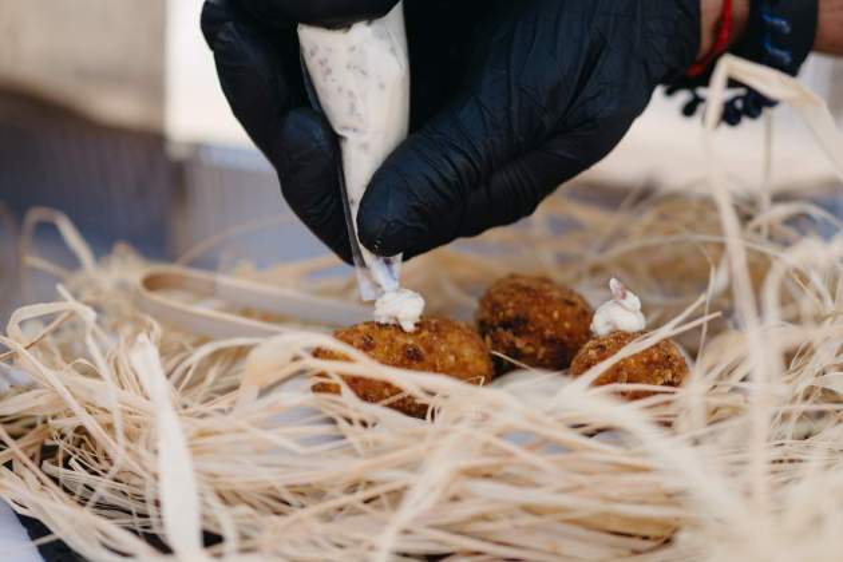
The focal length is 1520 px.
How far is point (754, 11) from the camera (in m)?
0.551
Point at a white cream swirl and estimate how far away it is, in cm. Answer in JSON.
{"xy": [618, 312], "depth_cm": 47.2}
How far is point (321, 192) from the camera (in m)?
0.488
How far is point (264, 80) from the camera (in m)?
0.471
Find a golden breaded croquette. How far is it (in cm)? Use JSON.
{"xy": [411, 356], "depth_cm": 45.6}
